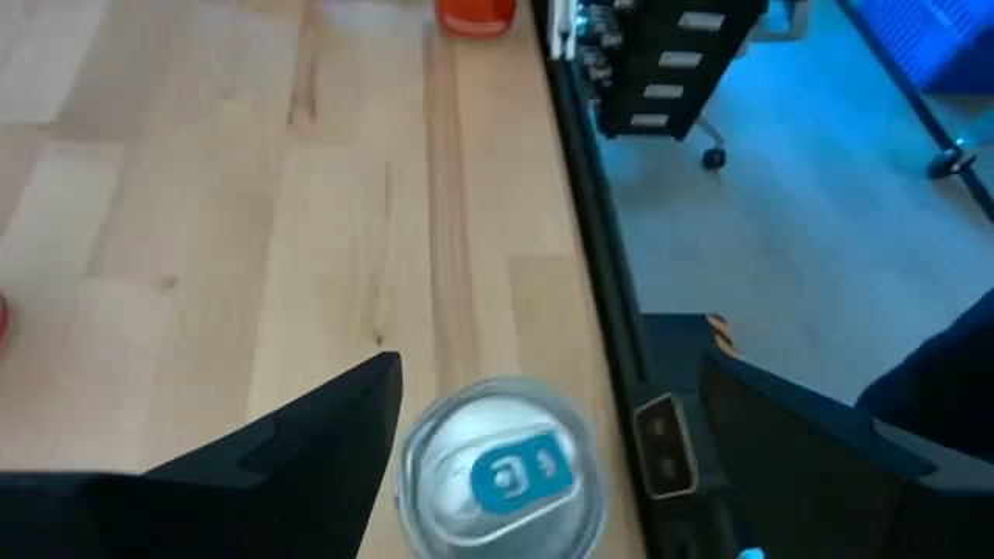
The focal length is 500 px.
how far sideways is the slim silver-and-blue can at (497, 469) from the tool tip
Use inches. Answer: 0.4 in to the left, more or less.
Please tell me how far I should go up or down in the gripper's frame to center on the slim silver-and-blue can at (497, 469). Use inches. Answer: Around 1.2 in down, I think.
